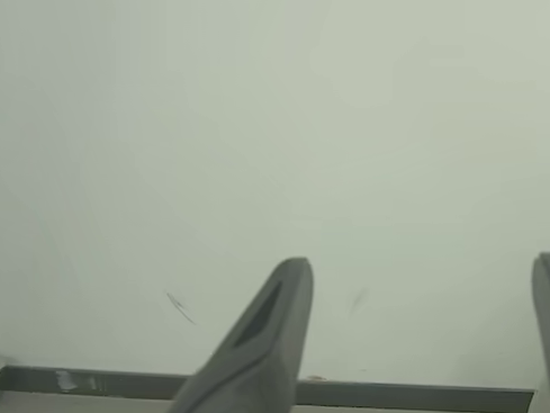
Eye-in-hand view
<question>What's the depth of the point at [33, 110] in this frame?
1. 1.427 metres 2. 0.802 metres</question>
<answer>2</answer>
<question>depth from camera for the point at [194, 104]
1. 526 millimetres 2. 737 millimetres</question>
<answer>2</answer>
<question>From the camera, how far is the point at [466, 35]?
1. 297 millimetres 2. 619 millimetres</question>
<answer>2</answer>
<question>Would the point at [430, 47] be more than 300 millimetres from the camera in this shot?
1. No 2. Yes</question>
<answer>2</answer>
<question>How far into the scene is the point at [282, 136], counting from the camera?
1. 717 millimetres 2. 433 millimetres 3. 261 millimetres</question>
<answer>1</answer>
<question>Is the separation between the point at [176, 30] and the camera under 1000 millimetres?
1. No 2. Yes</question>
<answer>2</answer>
